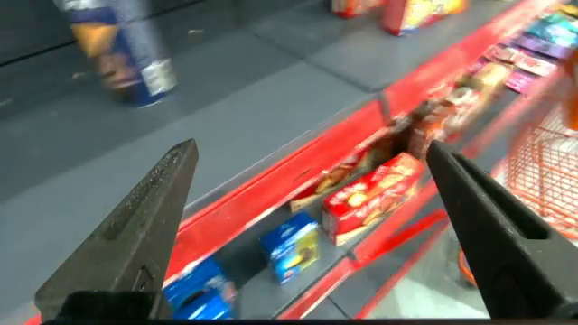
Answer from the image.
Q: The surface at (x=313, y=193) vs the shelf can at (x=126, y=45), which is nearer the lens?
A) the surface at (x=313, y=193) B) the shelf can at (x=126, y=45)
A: B) the shelf can at (x=126, y=45)
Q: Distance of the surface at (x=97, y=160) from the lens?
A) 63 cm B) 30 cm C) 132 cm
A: B) 30 cm
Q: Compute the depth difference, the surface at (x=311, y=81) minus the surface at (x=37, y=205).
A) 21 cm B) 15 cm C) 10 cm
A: C) 10 cm
